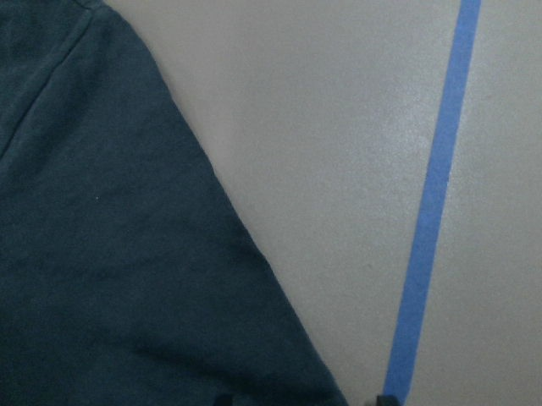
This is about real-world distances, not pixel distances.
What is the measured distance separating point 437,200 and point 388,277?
4.3 centimetres

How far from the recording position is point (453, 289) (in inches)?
6.52

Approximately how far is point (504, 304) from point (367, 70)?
12.6cm

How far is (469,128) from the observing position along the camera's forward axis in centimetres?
18.8

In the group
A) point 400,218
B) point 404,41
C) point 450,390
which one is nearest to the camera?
point 450,390

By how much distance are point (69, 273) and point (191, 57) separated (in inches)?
4.97

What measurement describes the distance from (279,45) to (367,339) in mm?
154

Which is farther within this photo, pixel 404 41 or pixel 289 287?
pixel 404 41

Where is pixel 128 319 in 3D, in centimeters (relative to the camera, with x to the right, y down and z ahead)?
(-6.2, 5.1, 17.0)

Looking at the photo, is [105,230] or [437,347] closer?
[437,347]

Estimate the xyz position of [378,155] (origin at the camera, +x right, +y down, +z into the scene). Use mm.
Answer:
(51, -22, 187)

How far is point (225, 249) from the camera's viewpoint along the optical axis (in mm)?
177

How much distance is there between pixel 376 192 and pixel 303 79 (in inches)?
2.79

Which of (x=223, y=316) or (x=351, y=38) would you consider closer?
(x=223, y=316)

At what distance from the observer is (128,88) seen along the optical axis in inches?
8.10

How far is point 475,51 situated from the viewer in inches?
7.89

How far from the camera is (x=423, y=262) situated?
17.0 centimetres

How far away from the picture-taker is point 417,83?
197 millimetres

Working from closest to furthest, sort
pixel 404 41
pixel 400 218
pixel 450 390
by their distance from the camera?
pixel 450 390, pixel 400 218, pixel 404 41

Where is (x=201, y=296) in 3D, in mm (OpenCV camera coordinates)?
(-31, 41, 171)

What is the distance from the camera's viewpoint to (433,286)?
0.167 m

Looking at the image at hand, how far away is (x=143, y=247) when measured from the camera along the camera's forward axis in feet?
0.591

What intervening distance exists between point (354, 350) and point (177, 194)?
105mm
